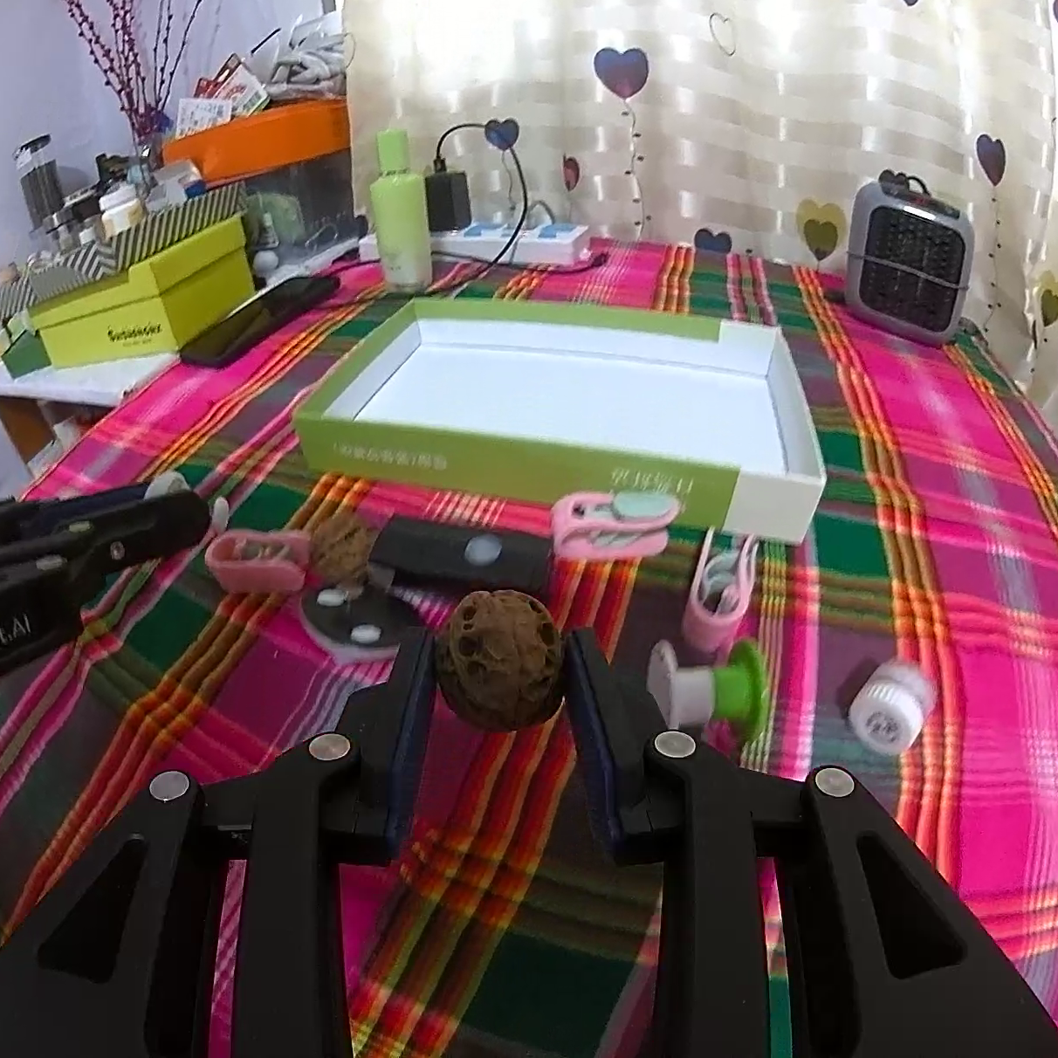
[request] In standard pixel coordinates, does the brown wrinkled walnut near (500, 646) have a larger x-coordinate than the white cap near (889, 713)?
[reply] no
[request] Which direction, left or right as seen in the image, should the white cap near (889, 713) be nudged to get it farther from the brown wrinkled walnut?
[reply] right
